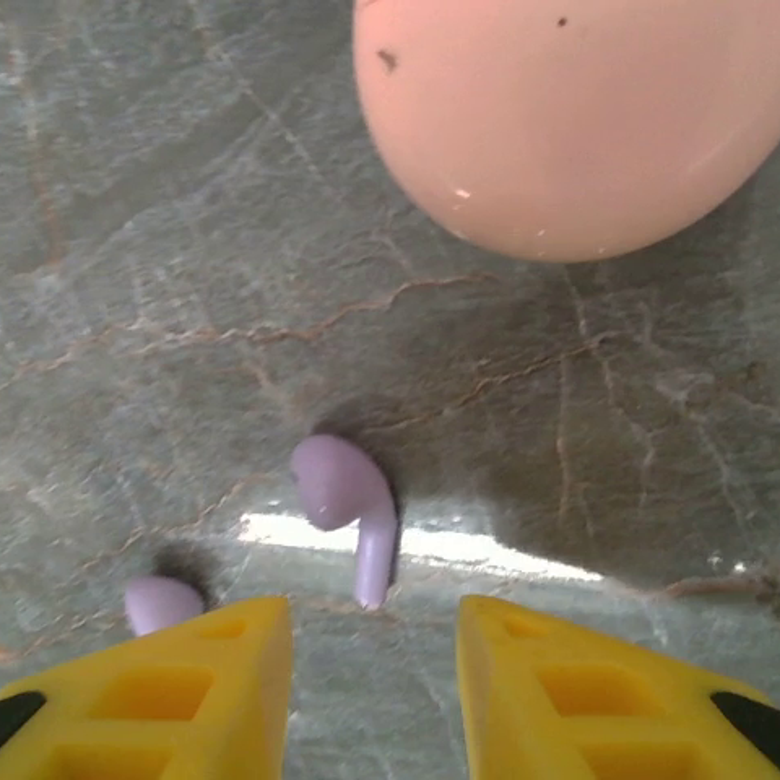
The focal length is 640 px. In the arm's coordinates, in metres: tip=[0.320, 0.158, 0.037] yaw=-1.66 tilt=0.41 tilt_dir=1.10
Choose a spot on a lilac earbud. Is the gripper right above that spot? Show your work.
Lilac earbud: at (342, 486)
Going straight down, the gripper lands at: (417, 552)
Offset right in the picture ≈ -0.009 m
Offset up in the picture ≈ 0.015 m
Picture right, in the arm's axes = (cos(yaw), sin(yaw)) = (cos(-1.66), sin(-1.66)) = (-0.089, -0.996)
Picture up, in the arm's axes = (-sin(yaw), cos(yaw)) = (0.996, -0.089)
Move = offset right * picture right + offset up * picture up = -0.009 * (-0.089, -0.996) + 0.015 * (0.996, -0.089) = (0.016, 0.008) m
Target = tip + move = (0.320, 0.158) + (0.016, 0.008) = (0.336, 0.166) m
Length of the move = sqrt(0.016^2 + 0.008^2) = 0.018 m
Lined up (within 0.02 m)? 0.018 < 0.02, so yes
